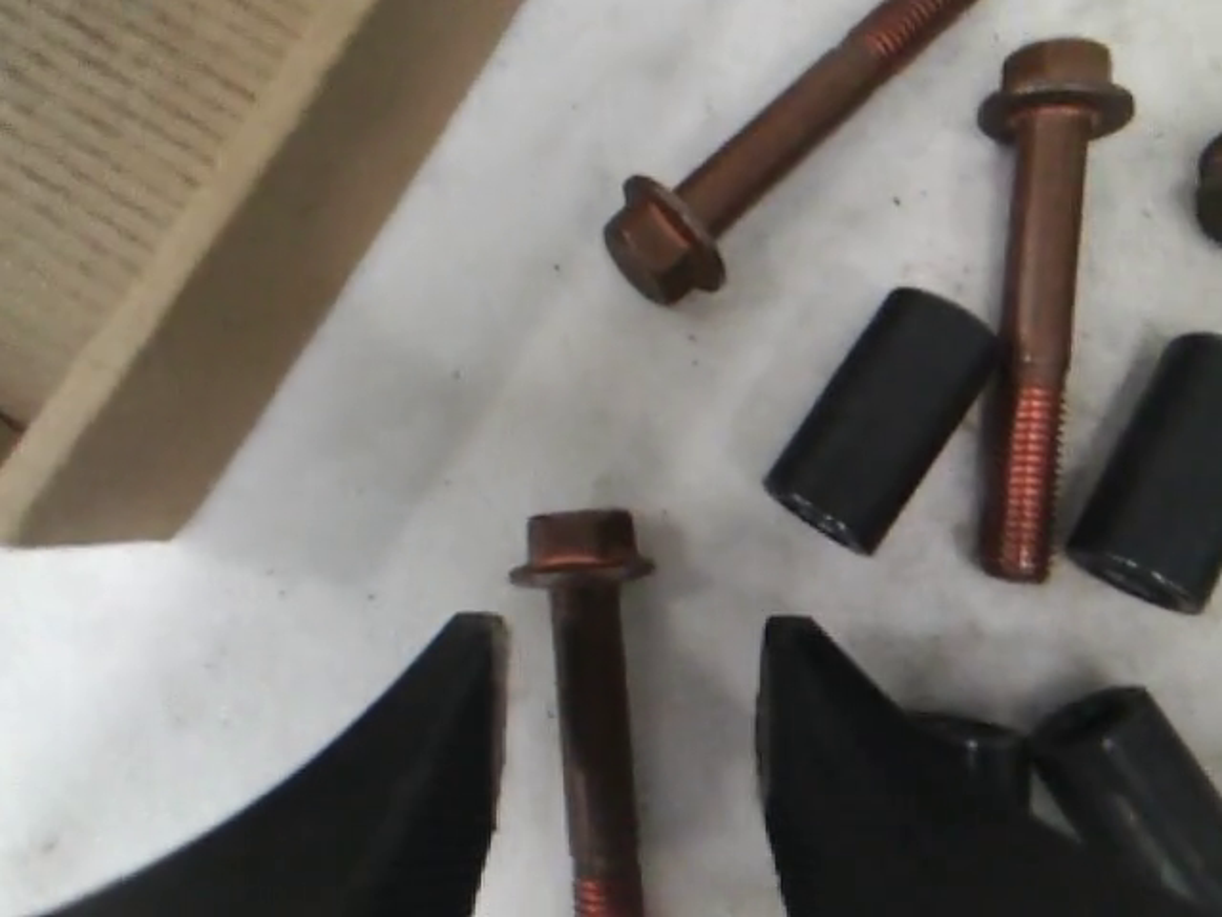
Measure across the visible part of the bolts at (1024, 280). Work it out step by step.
True size ≈ 6.9 cm
Endpoints: (979, 527), (1070, 39)
Size in the image = √((1070 − 979)² + (527 − 39)²) = 496 px
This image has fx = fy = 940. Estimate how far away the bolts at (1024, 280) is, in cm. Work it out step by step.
Depth = focal length × true size ÷ size in the image = 940 × 6.9 ÷ 496 = 13.1 cm
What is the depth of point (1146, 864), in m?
0.117
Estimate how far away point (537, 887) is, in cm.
13.4
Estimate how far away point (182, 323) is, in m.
0.113
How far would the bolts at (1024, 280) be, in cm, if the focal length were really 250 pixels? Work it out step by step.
Depth = focal length × true size ÷ size in the image = 250 × 6.9 ÷ 496 = 3.5 cm
